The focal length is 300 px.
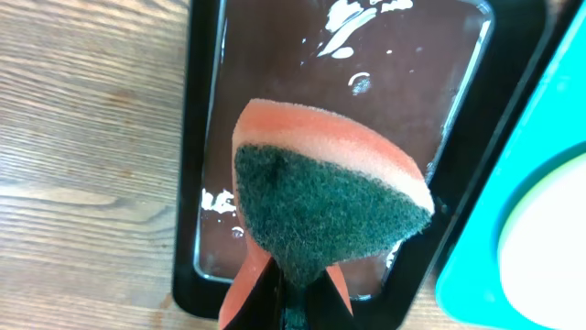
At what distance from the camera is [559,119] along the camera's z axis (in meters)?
0.214

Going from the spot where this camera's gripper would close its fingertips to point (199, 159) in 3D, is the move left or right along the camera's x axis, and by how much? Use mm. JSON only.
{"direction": "left", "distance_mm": 68}

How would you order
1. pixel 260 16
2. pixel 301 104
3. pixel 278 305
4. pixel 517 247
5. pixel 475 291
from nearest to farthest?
1. pixel 278 305
2. pixel 260 16
3. pixel 301 104
4. pixel 517 247
5. pixel 475 291

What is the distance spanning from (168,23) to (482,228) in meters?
0.288

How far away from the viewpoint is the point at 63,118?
21.3 centimetres

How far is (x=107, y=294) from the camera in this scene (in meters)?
0.280

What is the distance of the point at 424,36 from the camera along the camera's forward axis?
191 mm

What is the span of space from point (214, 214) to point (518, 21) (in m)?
0.244

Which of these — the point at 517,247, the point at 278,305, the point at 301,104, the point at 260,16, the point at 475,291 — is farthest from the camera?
the point at 475,291

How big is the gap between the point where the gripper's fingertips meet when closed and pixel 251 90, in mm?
140

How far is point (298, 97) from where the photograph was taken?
8.10 inches

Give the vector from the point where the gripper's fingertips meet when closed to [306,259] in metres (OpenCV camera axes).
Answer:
(0.004, -0.010, -0.020)

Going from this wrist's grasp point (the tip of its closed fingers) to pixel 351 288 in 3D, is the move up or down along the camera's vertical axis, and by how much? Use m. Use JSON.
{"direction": "down", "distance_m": 0.079}

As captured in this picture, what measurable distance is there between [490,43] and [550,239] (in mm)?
181

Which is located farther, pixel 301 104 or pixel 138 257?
pixel 138 257

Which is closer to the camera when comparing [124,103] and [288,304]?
[288,304]

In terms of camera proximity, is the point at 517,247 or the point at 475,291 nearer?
the point at 517,247

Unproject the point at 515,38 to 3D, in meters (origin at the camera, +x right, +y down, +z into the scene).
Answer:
(0.135, -0.077, 0.179)

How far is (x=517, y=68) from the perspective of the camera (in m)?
0.178

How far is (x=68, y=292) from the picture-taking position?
0.278 metres

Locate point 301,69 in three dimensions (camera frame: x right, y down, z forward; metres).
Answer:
(0.005, -0.064, 0.198)

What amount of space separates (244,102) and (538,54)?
0.180 metres

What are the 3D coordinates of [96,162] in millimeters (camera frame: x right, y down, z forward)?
(-152, -2, 227)

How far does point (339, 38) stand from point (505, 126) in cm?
13.1

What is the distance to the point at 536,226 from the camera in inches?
9.72

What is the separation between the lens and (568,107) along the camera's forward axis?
8.29 inches

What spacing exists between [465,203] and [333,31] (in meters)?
0.162
